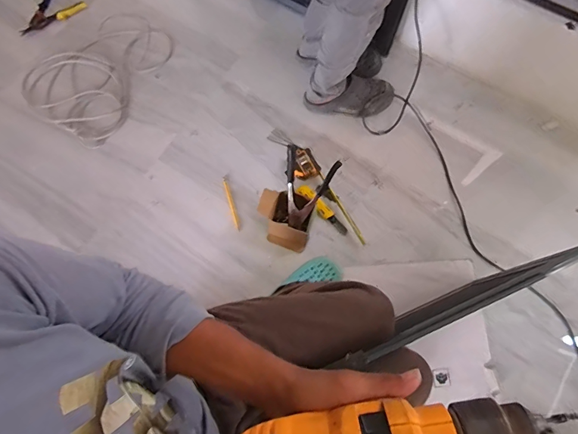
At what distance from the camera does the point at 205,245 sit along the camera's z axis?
1139mm

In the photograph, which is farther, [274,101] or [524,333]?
[274,101]

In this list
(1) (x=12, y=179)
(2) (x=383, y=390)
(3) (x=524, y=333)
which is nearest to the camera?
(2) (x=383, y=390)

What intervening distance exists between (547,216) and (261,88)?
98.8 cm

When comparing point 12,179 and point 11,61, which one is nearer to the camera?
point 12,179

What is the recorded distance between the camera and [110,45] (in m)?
1.378

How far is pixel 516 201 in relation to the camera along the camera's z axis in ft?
3.997

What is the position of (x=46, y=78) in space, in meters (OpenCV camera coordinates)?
(-0.836, -0.478, 1.329)

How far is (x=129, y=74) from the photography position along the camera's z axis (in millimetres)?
1327

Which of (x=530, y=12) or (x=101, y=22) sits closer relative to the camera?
(x=530, y=12)

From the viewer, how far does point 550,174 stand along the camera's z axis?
121.3cm

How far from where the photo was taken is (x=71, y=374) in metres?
0.242

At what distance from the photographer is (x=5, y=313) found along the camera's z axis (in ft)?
0.681

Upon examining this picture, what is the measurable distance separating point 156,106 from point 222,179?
0.355m

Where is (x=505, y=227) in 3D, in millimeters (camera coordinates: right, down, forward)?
(670, 32, 1191)

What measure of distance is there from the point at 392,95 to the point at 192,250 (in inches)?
30.62

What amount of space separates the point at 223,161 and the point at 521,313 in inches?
37.54

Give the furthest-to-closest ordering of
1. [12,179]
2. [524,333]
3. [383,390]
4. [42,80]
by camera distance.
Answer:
1. [42,80]
2. [12,179]
3. [524,333]
4. [383,390]

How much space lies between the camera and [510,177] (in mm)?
1250

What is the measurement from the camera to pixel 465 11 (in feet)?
3.686

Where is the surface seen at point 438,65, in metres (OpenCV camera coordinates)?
(0.481, -0.487, 1.241)

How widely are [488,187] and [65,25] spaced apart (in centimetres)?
159.5

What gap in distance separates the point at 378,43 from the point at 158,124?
0.764 metres
